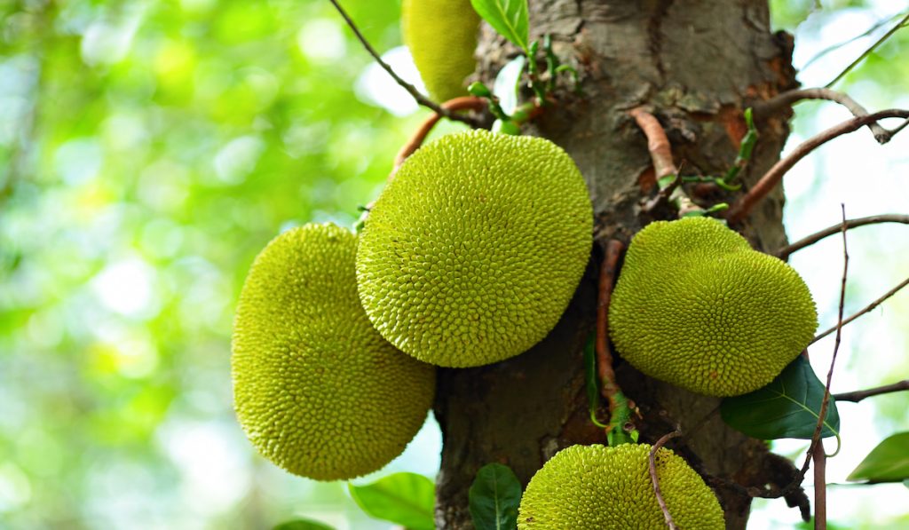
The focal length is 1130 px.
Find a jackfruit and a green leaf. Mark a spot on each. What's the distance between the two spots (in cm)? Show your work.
Jackfruit: pixel (320, 363), depth ≈ 164.6 cm
Green leaf: pixel (783, 407), depth ≈ 149.9 cm
Gap in the image plane ≈ 63.2 cm
Depth gap = 164.6 − 149.9 = 14.7 cm
Distance = √(gap in the image plane² + depth gap²) = √(63.2² + 14.7²) = 64.9 cm
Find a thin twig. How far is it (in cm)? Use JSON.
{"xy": [832, 362], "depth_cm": 137.1}
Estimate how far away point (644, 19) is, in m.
1.88
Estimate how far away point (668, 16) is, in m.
1.89
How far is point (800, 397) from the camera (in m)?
1.50
